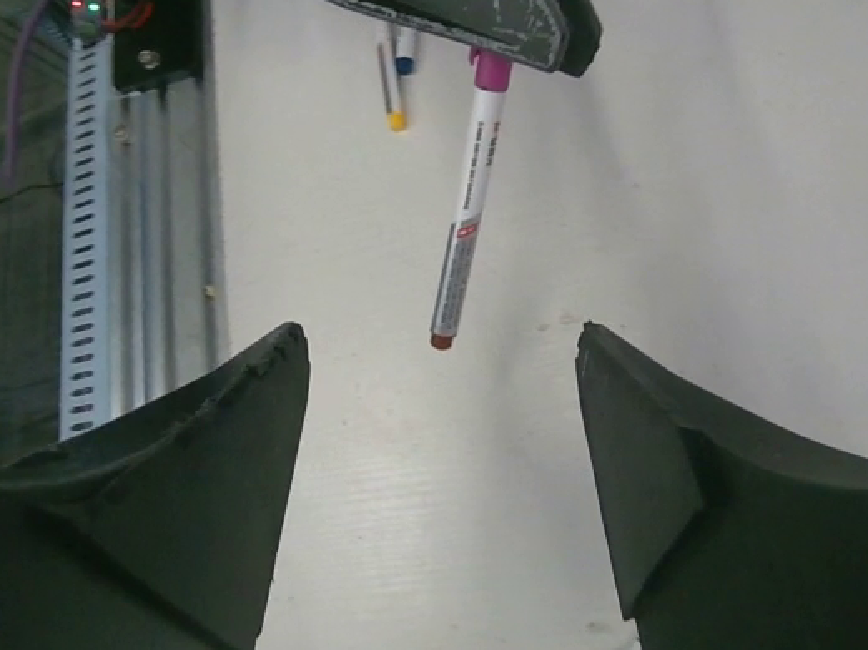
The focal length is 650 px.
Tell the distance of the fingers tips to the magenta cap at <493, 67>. Looks like 8.9 cm.
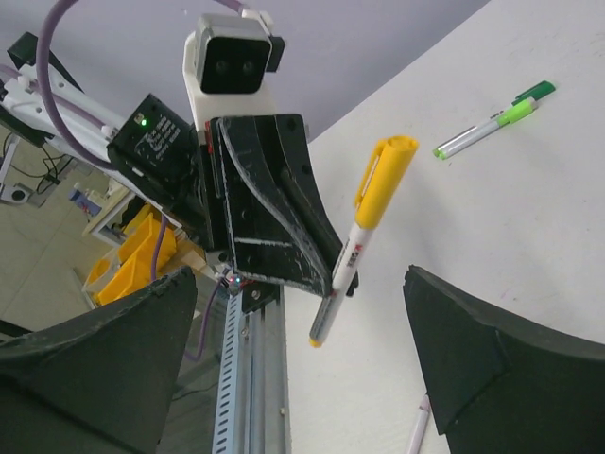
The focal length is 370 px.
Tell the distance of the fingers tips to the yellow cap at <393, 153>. Looks like 5.9 cm.
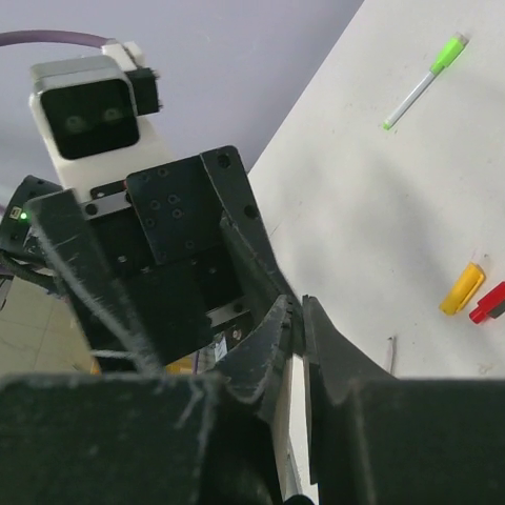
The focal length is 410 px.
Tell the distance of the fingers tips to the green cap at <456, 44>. Looks like 36.1 cm.
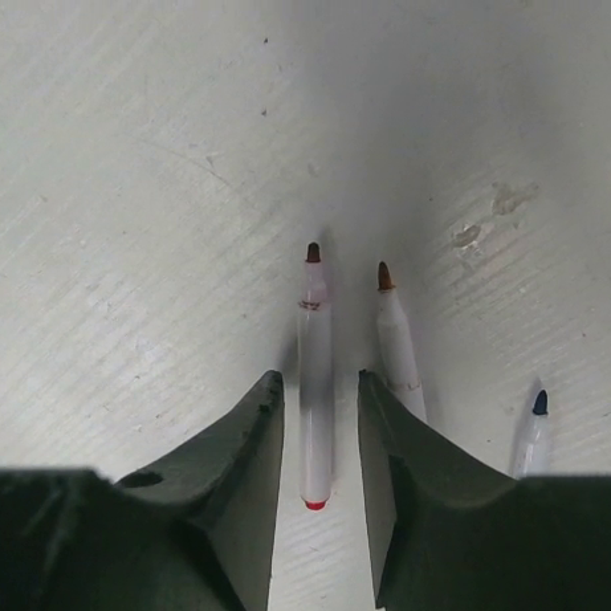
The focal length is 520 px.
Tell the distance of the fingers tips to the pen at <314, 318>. Looks like 2.0 cm.
